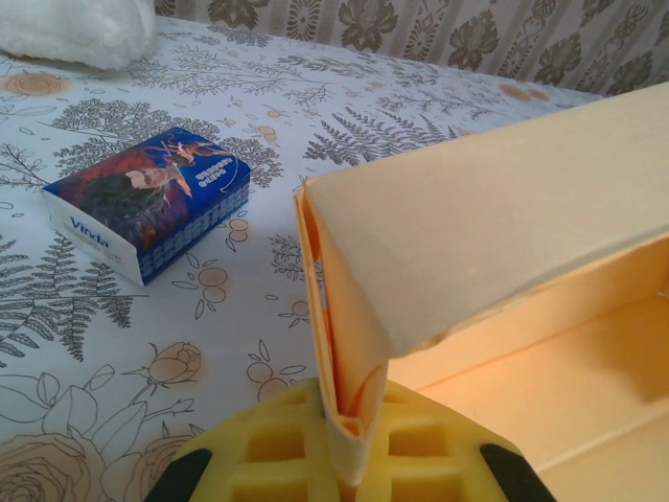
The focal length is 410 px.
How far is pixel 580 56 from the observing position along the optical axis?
0.544 metres

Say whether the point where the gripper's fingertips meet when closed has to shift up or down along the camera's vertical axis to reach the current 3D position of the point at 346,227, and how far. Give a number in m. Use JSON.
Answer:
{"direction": "up", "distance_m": 0.038}

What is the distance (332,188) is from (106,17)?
0.228m

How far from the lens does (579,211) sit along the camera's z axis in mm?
65

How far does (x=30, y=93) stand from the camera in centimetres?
24.1

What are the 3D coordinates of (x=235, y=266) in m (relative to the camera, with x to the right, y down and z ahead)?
(-0.049, 0.007, 0.195)

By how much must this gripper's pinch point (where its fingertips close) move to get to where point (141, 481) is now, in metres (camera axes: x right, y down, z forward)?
(-0.064, 0.038, 0.034)

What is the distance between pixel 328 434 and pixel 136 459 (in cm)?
10.1

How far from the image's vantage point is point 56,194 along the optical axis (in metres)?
0.162

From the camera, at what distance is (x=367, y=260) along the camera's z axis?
6.0 cm

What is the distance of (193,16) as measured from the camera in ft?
1.312

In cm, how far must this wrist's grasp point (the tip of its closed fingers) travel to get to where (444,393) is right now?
7.4

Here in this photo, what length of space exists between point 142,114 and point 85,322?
15.4 cm

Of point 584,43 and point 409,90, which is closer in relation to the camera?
point 409,90

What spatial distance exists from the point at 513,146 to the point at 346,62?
14.28 inches

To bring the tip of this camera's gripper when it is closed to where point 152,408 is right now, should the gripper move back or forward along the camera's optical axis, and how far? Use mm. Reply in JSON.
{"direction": "forward", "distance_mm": 49}

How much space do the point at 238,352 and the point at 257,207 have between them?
0.090m

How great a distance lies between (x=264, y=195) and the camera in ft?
0.772

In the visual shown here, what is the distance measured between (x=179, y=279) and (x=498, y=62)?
507mm

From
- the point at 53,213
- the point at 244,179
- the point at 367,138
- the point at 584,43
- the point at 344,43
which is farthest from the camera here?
the point at 584,43

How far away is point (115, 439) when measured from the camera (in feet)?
0.437

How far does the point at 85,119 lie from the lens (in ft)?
0.782

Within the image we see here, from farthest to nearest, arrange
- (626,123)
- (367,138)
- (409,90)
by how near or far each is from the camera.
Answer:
1. (409,90)
2. (367,138)
3. (626,123)

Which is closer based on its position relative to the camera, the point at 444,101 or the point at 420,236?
the point at 420,236

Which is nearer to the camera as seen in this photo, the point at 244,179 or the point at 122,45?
the point at 244,179

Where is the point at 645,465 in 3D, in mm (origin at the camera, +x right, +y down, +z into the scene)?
(112, 78, 147)

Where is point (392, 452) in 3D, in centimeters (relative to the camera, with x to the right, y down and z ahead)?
(0.9, 3.2, 6.5)
